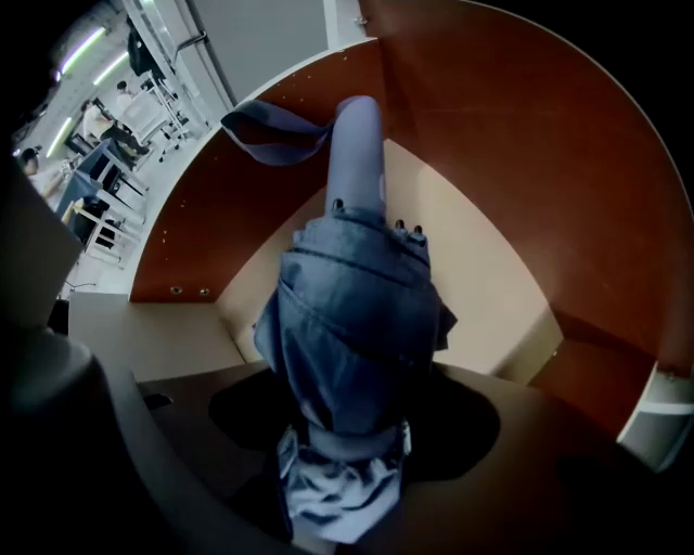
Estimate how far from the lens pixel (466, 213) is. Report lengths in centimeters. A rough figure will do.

The depth is 22 cm.

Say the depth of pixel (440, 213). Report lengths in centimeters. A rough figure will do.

Looks like 24 cm.

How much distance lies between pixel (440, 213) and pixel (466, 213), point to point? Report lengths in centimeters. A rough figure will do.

Straight line: 4 cm.

